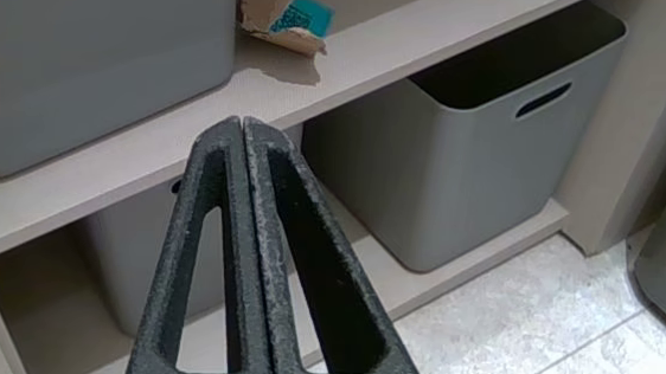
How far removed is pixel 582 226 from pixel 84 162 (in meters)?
0.747

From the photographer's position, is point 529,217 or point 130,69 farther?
point 529,217

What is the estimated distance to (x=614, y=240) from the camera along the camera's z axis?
112.3 centimetres

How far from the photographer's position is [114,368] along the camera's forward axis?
35.44 inches

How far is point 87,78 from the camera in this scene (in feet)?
1.782

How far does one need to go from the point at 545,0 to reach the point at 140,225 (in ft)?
1.466

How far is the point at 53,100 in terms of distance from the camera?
537 millimetres

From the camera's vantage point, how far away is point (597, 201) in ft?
3.519

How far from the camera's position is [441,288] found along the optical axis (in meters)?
1.052

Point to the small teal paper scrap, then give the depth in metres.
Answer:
(292, 17), 0.704 metres

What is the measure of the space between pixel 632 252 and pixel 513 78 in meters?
0.326

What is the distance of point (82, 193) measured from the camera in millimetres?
569

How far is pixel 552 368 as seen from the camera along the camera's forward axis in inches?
39.80

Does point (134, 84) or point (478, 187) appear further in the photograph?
point (478, 187)

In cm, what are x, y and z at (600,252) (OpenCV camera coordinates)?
(35.2, 8.8, 113.3)

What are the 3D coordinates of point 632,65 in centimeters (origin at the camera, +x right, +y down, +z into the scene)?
(32.5, -13.7, 93.6)

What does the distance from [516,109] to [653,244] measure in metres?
0.302

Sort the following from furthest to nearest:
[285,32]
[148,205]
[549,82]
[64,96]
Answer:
[549,82], [148,205], [285,32], [64,96]
